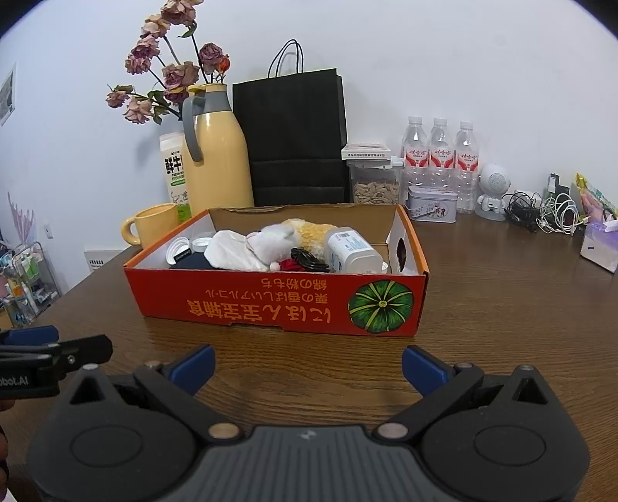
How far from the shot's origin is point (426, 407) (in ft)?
0.211

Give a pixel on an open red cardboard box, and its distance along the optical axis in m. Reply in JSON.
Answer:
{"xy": [247, 299], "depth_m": 0.272}

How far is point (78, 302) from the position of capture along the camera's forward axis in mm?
367

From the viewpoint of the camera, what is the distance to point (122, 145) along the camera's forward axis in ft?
2.554

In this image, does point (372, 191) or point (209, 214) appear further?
point (372, 191)

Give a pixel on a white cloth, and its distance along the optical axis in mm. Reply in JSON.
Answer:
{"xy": [231, 253], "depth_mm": 326}

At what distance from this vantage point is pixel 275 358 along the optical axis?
10.08 inches

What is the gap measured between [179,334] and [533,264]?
537 millimetres

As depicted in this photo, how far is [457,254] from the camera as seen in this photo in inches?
16.56

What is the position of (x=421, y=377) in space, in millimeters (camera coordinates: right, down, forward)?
(47, 41, 110)

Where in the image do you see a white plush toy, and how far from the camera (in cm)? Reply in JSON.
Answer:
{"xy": [270, 238], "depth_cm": 33.9}

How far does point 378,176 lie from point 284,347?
1.415ft

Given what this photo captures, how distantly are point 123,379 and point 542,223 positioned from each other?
78.6 cm

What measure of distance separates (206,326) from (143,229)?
12.88 inches

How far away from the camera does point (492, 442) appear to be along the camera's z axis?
4.5cm

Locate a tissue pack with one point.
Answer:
(598, 247)

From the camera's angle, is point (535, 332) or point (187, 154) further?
point (187, 154)

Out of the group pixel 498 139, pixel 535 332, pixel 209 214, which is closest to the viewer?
pixel 535 332

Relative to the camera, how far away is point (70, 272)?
1212mm

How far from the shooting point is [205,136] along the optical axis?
1.531ft

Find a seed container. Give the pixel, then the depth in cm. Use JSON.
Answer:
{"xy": [374, 185], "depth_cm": 56.4}

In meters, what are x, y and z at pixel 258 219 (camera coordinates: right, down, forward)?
(-0.086, -0.100, 0.474)

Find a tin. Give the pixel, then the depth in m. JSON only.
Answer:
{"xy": [432, 203], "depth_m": 0.544}
